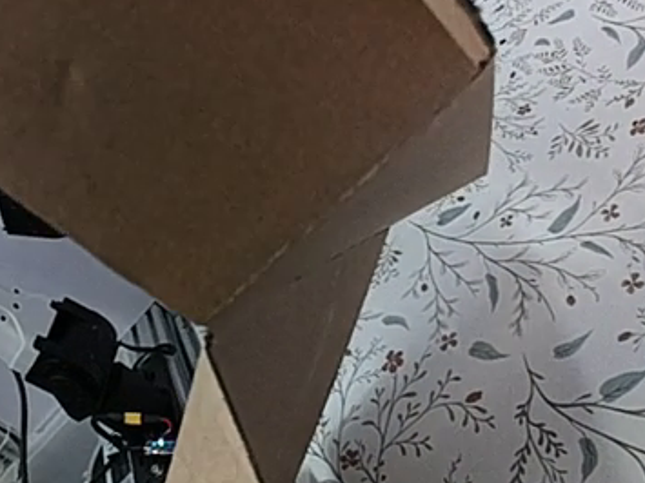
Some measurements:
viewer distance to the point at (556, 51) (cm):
54.1
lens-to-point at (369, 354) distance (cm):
46.2
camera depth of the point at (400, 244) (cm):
52.5
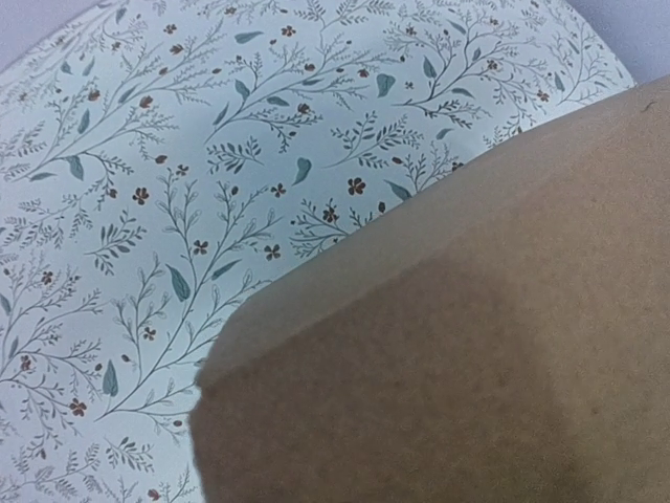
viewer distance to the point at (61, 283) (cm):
27.0
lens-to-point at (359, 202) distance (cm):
31.0
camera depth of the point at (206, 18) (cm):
34.3
